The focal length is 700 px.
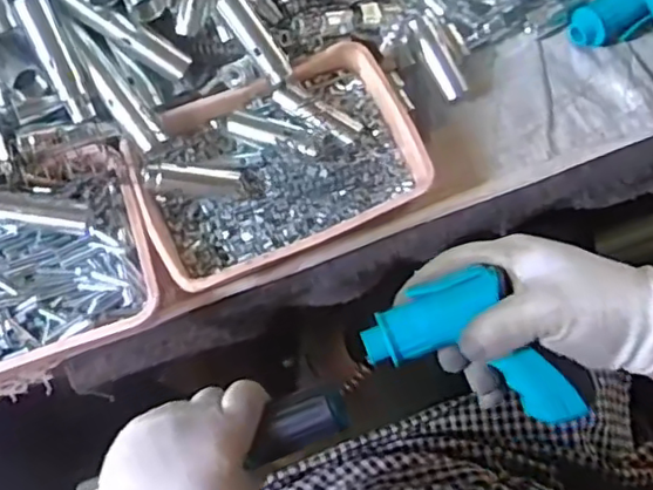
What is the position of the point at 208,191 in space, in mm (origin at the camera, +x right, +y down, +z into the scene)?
(-87, -39, 520)

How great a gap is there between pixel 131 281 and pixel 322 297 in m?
0.151

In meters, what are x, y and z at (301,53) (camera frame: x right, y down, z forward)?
(-0.019, -0.145, 0.533)

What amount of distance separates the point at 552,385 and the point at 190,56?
1.129ft

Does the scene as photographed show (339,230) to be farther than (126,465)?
Yes

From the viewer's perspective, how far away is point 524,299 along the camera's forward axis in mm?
383

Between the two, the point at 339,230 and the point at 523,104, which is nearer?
the point at 339,230

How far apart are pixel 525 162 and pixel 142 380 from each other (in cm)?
61.6

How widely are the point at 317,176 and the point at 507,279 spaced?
0.180 meters

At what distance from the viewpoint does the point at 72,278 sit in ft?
1.596

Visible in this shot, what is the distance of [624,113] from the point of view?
0.574 metres

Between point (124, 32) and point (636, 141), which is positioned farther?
point (636, 141)

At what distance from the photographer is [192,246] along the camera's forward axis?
50.5 cm

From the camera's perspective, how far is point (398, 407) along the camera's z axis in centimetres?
102.7

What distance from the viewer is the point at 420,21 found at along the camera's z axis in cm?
56.3

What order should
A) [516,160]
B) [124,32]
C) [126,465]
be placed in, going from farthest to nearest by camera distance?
1. [516,160]
2. [124,32]
3. [126,465]

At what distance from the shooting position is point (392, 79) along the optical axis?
566 mm

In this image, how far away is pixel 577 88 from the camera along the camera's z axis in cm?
58.2

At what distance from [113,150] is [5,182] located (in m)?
0.074

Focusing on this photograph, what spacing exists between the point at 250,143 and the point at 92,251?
0.138 meters

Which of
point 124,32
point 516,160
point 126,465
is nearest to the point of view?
point 126,465

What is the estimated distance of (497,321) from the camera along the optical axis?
0.378 m

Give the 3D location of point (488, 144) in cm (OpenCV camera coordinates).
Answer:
(13.0, -8.0, 56.4)
